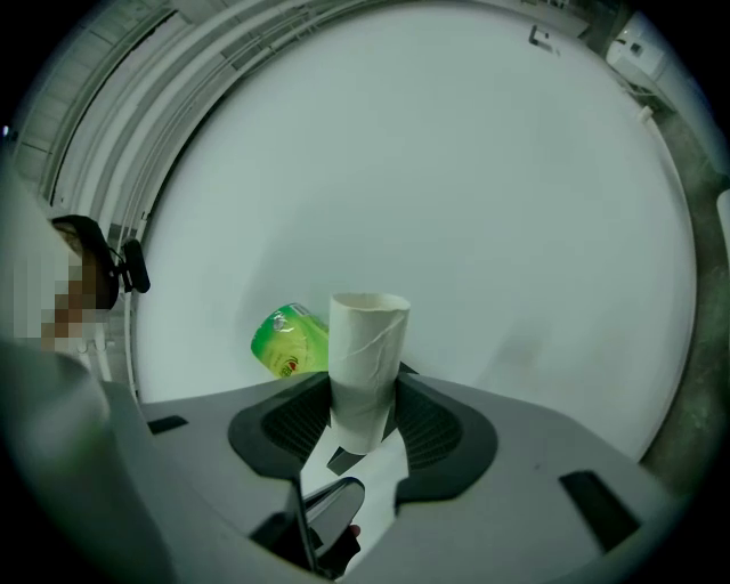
The spot at (408,176) or the tube at (367,366), farther from camera? Use a full sentence. Looking at the spot at (408,176) and the tube at (367,366), the one further back is the spot at (408,176).
Estimate depth: the green roll at (288,341). Use a full sentence. From the lens, the green roll at (288,341) is about 172 mm away.
Looking at this photo, is the spot at (234,277) or the spot at (472,376) farther from where the picture was taken? Use a full sentence. Checking the spot at (234,277) against the spot at (472,376), the farther from the camera turns out to be the spot at (234,277).
Find the real distance, not the image one, between the green roll at (288,341) and the spot at (258,221). Use a full sentence. The green roll at (288,341) and the spot at (258,221) sit about 276 mm from each other.
